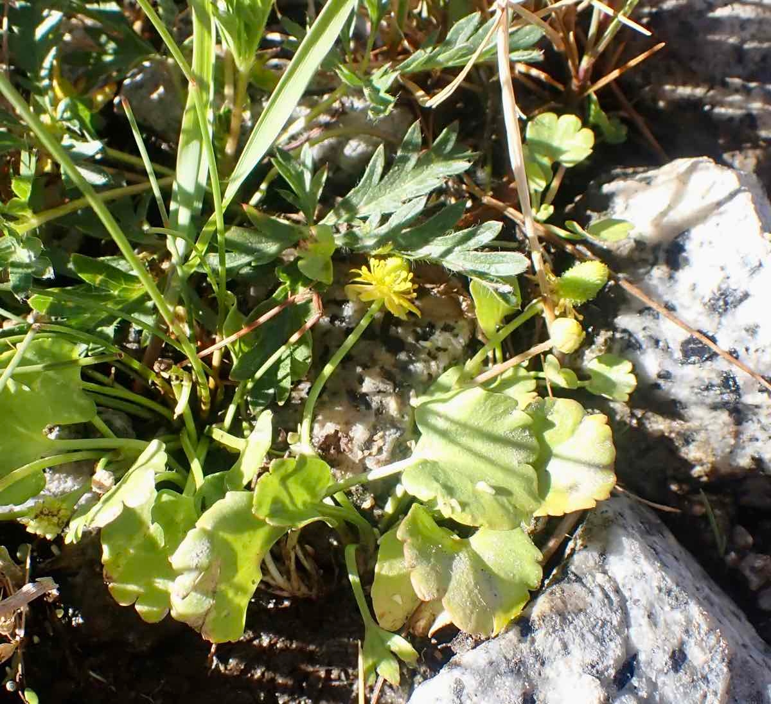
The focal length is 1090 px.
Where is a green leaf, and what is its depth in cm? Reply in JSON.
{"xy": [141, 534], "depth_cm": 13.7}
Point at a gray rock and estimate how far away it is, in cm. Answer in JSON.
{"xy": [155, 99], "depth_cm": 17.0}
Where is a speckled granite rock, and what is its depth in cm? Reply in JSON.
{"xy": [383, 372], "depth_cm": 15.9}
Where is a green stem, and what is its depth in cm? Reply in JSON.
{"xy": [85, 203], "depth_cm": 15.2}
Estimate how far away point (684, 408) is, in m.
0.159
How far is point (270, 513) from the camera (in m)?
0.136
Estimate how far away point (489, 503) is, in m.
0.137
